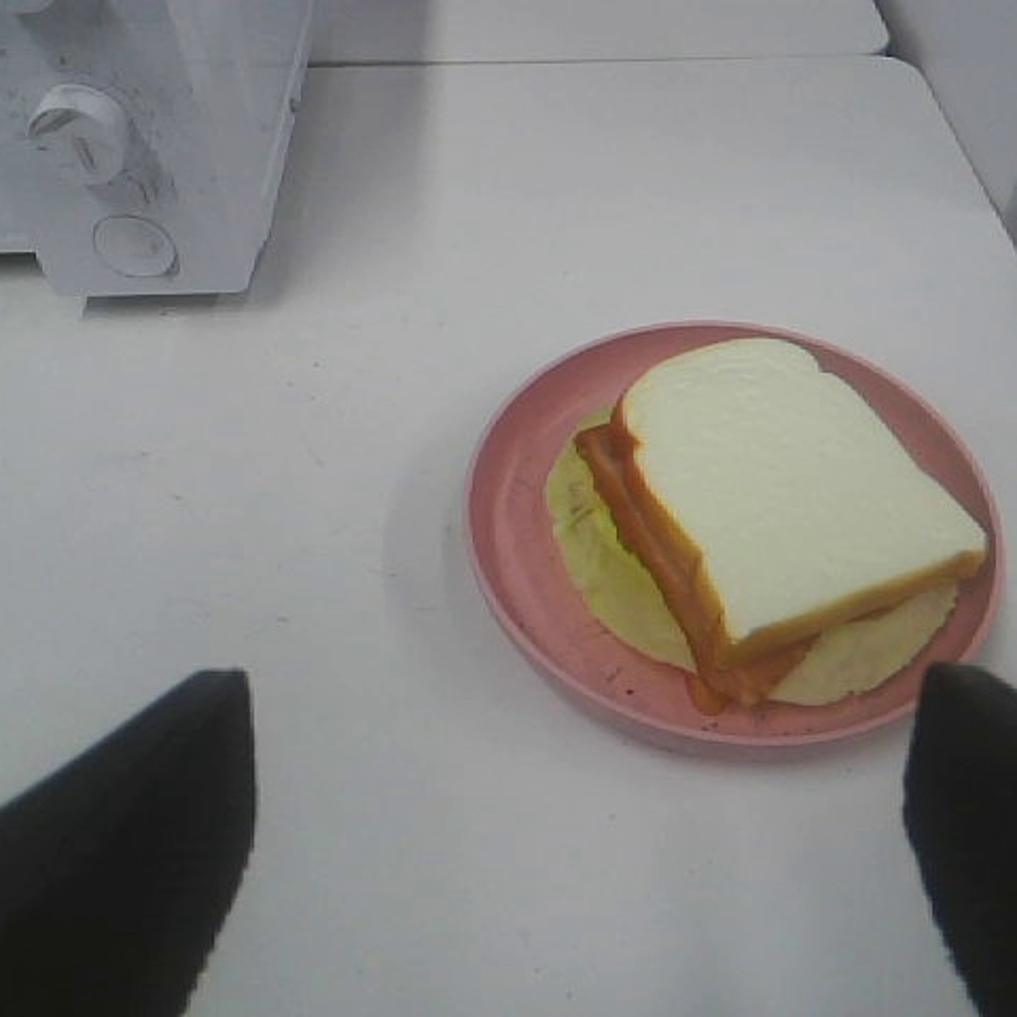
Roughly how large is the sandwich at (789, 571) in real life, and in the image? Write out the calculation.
Physical size ≈ 14.6 cm
Endpoints: (625, 392), (885, 676)
Size in the image = sqrt((885 - 625)^2 + (676 - 392)^2) = 385 px
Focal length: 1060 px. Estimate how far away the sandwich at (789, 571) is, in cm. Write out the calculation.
Distance from the camera = focal length * physical size / size in the image = 1060 * 14.6 / 385 = 40.2 cm
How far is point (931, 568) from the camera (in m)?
0.38
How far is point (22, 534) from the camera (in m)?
0.44
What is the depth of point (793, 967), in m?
0.34
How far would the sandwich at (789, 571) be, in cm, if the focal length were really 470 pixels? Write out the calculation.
Distance from the camera = focal length * physical size / size in the image = 470 * 14.6 / 385 = 17.8 cm
